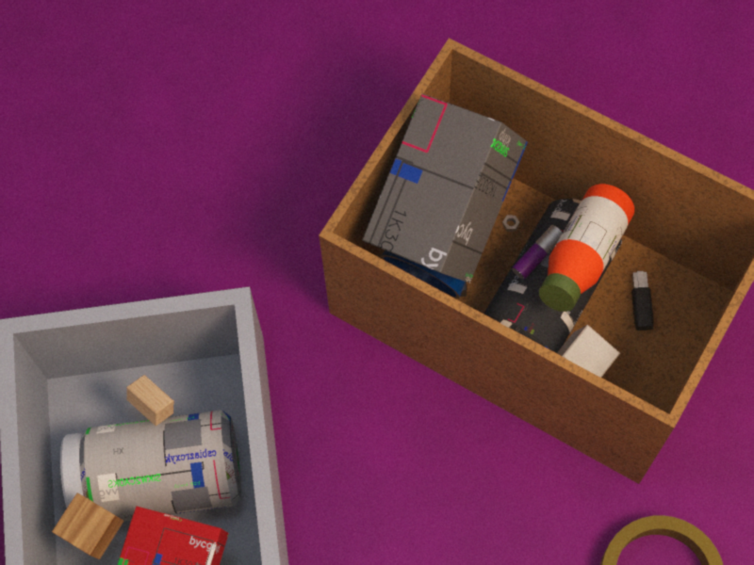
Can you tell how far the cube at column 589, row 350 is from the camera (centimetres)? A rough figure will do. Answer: 118
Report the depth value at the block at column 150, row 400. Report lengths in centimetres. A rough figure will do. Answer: 115
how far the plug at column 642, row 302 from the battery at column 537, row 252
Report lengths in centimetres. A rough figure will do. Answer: 12
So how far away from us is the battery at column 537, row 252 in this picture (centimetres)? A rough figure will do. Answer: 120
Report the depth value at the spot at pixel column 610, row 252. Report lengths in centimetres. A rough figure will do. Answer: 117
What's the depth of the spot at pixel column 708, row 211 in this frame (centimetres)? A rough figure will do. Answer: 117
